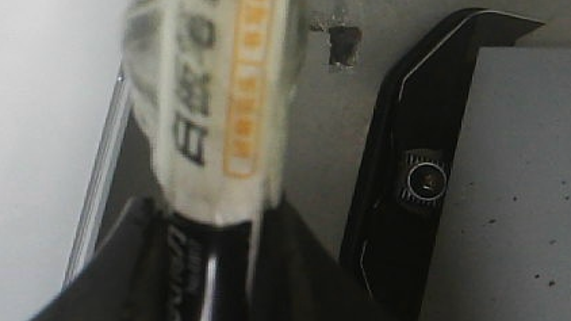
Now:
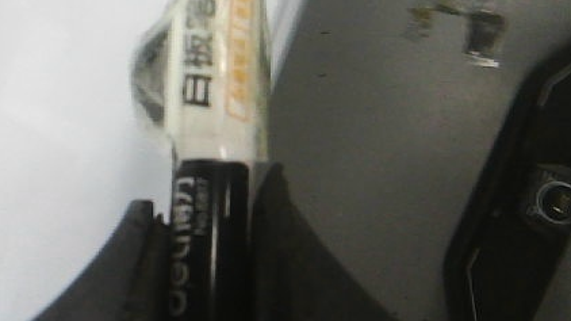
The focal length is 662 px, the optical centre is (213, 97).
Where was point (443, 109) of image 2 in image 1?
[318, 117]
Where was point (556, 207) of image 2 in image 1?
[426, 186]
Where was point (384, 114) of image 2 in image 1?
hidden
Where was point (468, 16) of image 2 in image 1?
[329, 31]
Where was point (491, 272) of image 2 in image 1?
[380, 260]
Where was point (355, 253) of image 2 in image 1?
hidden
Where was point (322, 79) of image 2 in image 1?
hidden
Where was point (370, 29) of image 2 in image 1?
hidden
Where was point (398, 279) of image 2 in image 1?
hidden
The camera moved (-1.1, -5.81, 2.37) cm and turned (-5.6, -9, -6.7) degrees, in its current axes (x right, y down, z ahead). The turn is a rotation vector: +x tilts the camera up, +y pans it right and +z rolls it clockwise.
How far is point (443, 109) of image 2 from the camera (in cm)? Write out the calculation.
Same point in image 1: (318, 117)
Lens distortion: small
With the camera's turn undone = (318, 117) rotated by (5.6, 9, 6.7) degrees = (429, 71)
Parallax in y = 71 − 109 = -38 px
Pixels from centre = 71 − 97 = -26 px
Depth = (focal length × move down − pixels from centre × move ahead) / parallax = (662 × (-5.81) − (-26) × 2.37) / (-38) = (-3846.22 − (-61.62)) / (-38) = -3784.6 / (-38) = 99.6 cm
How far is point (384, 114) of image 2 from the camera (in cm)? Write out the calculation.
Same point in image 1: hidden, so can't triangulate
Estimated depth ≈ 101.7 cm
